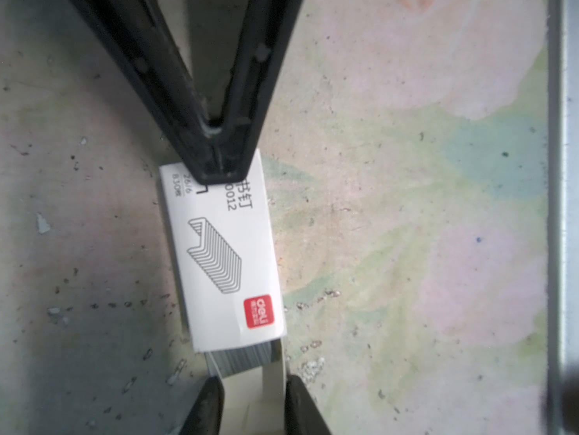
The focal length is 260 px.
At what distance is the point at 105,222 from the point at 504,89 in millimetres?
149

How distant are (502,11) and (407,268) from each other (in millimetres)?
90

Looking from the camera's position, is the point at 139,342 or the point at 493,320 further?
the point at 493,320

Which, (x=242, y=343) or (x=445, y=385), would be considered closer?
(x=242, y=343)

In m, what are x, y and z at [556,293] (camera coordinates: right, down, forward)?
(0.099, 0.027, 0.113)

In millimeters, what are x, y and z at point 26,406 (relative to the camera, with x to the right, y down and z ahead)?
(-98, 66, 81)

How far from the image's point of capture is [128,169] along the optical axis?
8.7 centimetres

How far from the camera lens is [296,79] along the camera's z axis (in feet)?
0.32

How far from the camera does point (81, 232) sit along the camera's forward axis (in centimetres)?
8.5

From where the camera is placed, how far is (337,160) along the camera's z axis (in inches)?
3.92

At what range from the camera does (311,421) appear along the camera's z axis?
0.07 meters

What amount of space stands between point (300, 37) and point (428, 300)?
10.0 centimetres

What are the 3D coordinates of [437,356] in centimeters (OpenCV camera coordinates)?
(5.5, 4.9, 10.6)

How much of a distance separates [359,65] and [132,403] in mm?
141

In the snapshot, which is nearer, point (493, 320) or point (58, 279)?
point (58, 279)

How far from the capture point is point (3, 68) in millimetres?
81

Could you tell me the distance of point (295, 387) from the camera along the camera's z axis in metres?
0.08

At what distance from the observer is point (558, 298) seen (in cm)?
11.3

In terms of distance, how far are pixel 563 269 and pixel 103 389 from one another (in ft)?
0.58

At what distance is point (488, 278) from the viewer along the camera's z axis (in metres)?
0.11

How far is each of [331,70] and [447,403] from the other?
0.404ft
